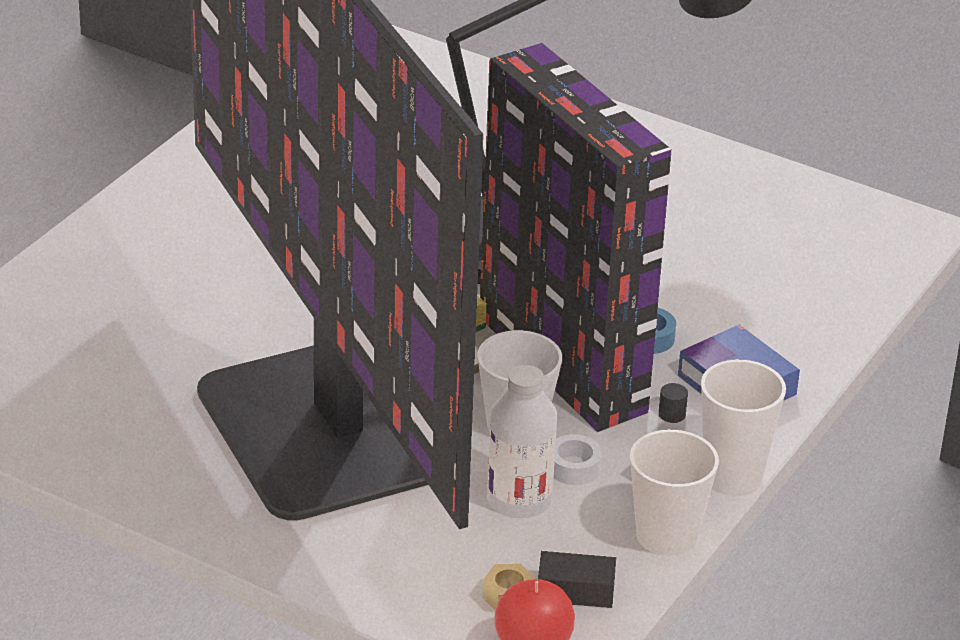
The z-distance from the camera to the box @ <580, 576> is two hundred twenty-eight centimetres.
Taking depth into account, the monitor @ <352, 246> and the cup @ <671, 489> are thirty-four centimetres apart.
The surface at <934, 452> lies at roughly three hundred ninety centimetres from the camera.
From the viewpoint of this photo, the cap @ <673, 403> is two hundred forty-seven centimetres away.
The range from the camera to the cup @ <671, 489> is two hundred twenty-eight centimetres.
